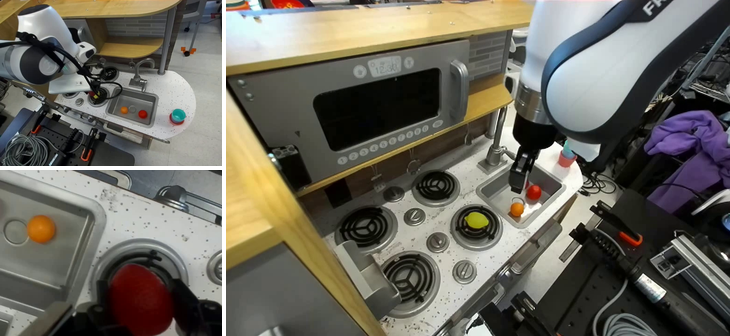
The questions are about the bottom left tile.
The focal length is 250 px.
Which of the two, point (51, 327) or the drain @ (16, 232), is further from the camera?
The drain @ (16, 232).
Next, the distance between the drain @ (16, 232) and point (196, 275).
28.2 cm.
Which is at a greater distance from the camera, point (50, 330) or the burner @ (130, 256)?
The burner @ (130, 256).
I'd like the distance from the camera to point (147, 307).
14.8 cm.
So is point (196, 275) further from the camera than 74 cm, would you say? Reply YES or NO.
NO.
